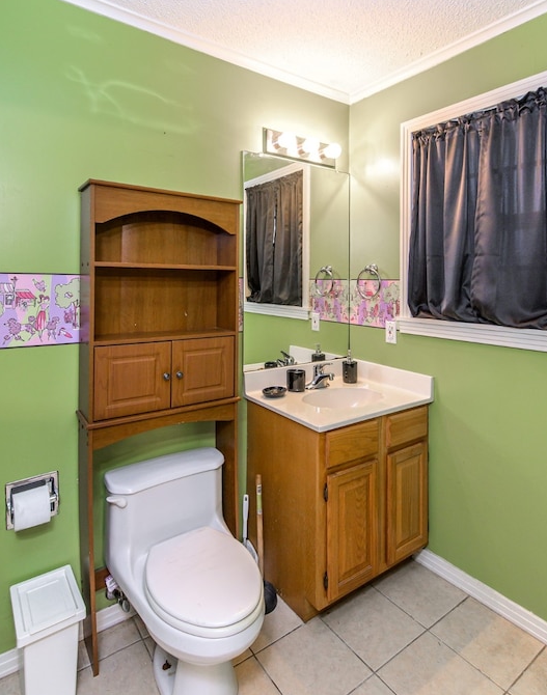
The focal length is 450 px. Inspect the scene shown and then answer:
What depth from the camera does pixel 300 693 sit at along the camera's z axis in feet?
4.97

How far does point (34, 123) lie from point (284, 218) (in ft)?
3.62

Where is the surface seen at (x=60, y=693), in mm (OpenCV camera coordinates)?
(-723, 1178, 1462)

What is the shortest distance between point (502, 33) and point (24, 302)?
6.90ft

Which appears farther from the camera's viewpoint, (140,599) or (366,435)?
(366,435)

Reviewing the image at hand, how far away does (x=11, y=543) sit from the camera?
1.63 m

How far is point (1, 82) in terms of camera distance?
1560 millimetres

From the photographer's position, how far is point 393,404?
1.99 m

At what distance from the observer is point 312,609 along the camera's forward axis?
6.07 ft

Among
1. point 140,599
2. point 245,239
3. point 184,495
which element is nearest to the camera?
point 140,599

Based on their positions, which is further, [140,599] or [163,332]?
[163,332]

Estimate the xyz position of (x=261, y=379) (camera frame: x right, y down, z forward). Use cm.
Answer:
(-6, 16, 220)

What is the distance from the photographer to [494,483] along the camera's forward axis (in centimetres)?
189

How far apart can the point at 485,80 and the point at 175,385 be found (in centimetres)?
177

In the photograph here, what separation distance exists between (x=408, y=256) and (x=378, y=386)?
671mm

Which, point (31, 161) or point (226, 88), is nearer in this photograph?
point (31, 161)

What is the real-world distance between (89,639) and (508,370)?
198 cm

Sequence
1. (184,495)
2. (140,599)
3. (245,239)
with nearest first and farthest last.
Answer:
1. (140,599)
2. (184,495)
3. (245,239)

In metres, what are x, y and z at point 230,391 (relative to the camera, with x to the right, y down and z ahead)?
(-0.18, 0.19, 1.88)

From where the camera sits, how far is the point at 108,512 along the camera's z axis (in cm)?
171

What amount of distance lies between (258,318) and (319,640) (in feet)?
4.68

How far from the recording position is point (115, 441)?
5.35 ft

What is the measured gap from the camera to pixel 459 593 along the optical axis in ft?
6.56
